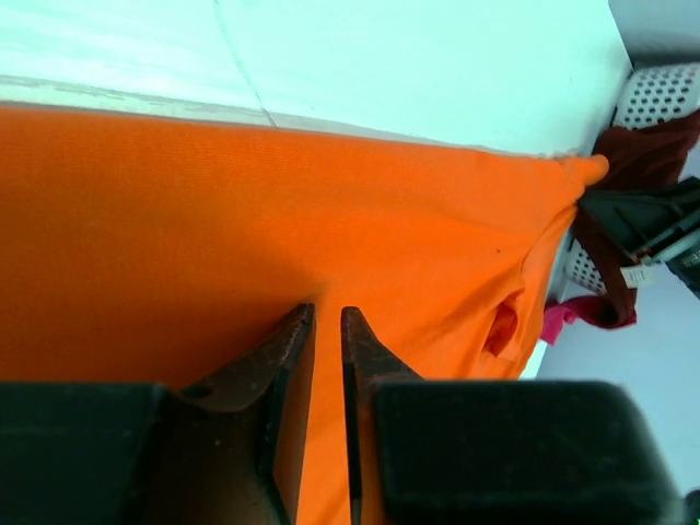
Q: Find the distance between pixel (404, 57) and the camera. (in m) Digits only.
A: 0.153
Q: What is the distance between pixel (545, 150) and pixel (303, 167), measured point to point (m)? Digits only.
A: 0.292
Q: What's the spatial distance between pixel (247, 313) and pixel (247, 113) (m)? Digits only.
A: 0.058
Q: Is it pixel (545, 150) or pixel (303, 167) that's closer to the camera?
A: pixel (303, 167)
